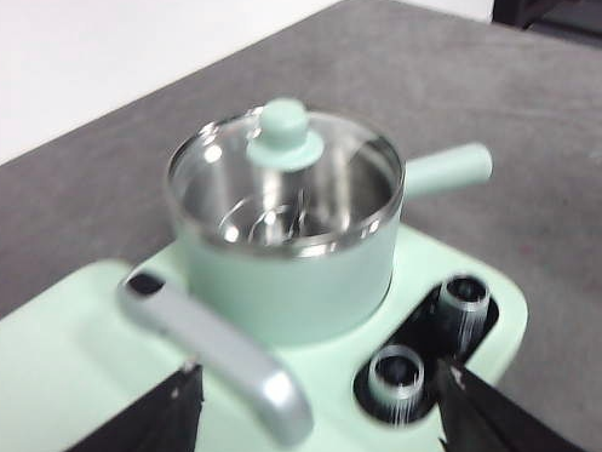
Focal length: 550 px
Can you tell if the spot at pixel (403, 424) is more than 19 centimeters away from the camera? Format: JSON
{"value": true}

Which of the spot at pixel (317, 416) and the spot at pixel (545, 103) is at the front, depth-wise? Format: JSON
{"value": "spot at pixel (317, 416)"}

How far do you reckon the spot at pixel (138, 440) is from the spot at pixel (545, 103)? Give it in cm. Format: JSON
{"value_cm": 72.8}

